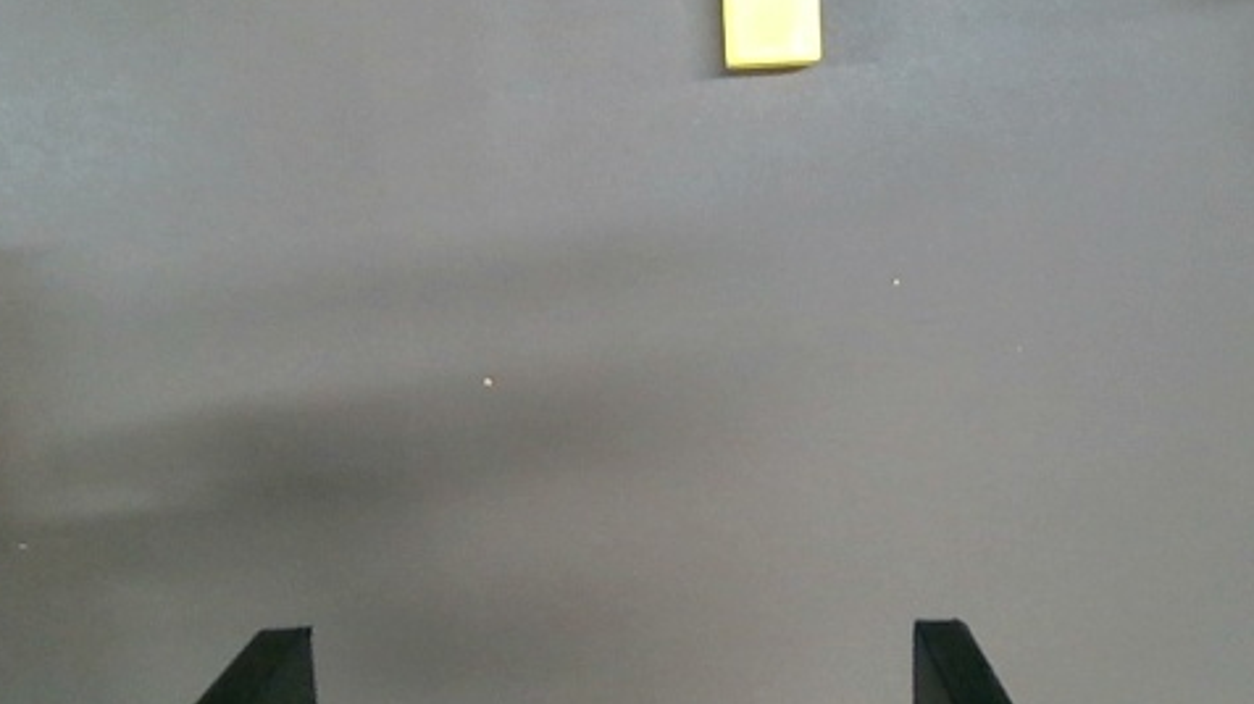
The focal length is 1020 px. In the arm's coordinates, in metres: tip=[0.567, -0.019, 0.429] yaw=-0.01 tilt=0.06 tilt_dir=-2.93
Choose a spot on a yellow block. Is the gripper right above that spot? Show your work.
Yellow block: pixel (771, 3)
Going straight down, the gripper lands at: (697, 282)
Gap right in the picture ≈ 0.041 m
Gap up in the picture ≈ 0.148 m
Picture right, in the arm's axes = (cos(yaw), sin(yaw)) = (cos(-0.01), sin(-0.01)) = (1.000, -0.010)
Picture up, in the arm's axes = (-sin(yaw), cos(yaw)) = (0.010, 1.000)
Move = gap right × picture right + gap up × picture up = 0.041 × (1.000, -0.010) + 0.148 × (0.010, 1.000) = (0.042, 0.148) m
New position = tip + move = (0.567, -0.019) + (0.042, 0.148) = (0.609, 0.129) m
Distance to move = √(0.042² + 0.148²) = 0.154 m
Lined up (within 0.02 m)? 0.154 ≥ 0.02, so no
